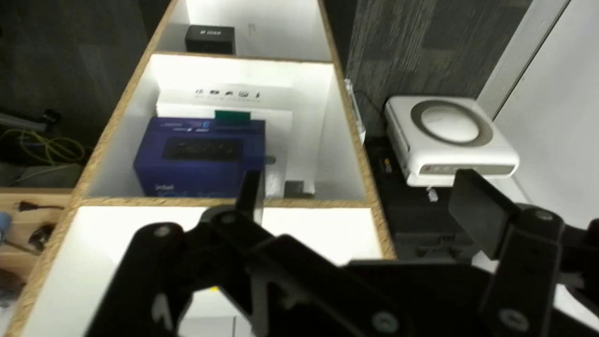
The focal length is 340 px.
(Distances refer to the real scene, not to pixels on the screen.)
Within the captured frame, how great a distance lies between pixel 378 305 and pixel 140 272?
5.9cm

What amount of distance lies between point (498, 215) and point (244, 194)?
0.311ft

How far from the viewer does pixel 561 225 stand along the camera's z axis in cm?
11.6

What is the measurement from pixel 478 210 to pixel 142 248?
0.407 ft

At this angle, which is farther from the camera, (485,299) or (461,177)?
(461,177)

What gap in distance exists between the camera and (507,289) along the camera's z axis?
0.257ft

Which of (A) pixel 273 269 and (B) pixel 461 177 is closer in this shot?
(A) pixel 273 269

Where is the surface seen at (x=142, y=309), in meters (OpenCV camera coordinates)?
(-0.035, 0.031, 0.077)

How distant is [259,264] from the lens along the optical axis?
93 mm

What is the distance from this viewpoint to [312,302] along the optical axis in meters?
0.078

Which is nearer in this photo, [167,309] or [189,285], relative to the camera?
[167,309]

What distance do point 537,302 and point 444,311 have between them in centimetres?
1.9

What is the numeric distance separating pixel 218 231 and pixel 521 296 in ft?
0.269

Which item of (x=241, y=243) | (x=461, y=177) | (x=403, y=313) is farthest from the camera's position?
(x=461, y=177)

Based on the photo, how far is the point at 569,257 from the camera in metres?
0.113

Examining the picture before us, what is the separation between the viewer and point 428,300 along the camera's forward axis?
0.084m

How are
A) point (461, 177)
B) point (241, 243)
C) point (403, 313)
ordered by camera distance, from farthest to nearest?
point (461, 177) → point (241, 243) → point (403, 313)

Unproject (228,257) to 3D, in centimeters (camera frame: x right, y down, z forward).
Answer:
(-2.5, 2.9, 11.5)

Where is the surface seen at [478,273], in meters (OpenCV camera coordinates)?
(0.049, 0.029, 0.096)

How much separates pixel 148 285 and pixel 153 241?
0.71 inches

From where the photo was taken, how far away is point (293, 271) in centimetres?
8.4

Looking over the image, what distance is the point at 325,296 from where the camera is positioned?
0.246 ft

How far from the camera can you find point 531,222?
11.6cm
